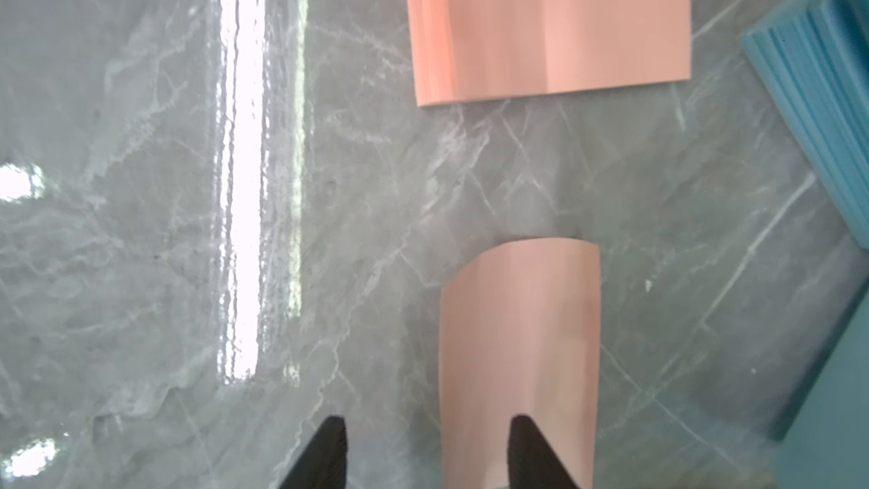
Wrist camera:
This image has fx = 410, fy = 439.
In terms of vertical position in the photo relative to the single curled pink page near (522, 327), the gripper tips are further down.
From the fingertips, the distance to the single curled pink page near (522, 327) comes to 0.046 m.
